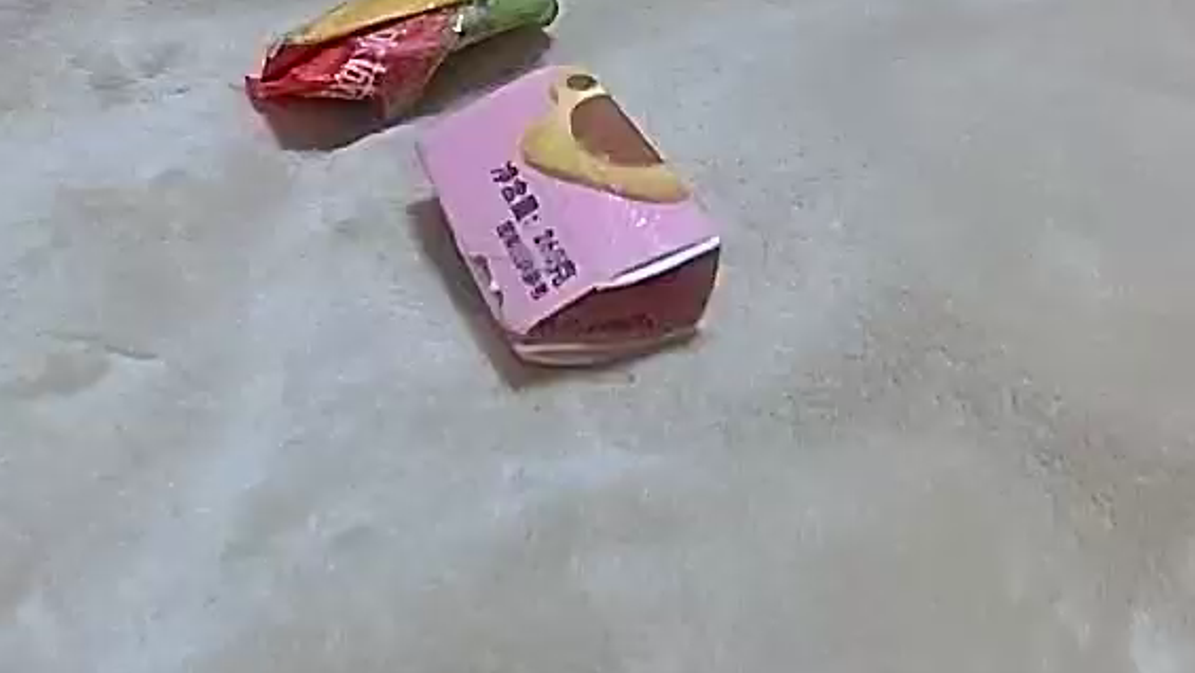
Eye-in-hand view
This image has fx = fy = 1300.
(1) The pink box is how far from the camera, in centimetres? No need to be exact. Answer in JSON.
Solution: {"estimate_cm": 23}
(2) Is the pink box small enough across to fit a 2 centimetres opening? Answer in JSON.
Solution: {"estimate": false}
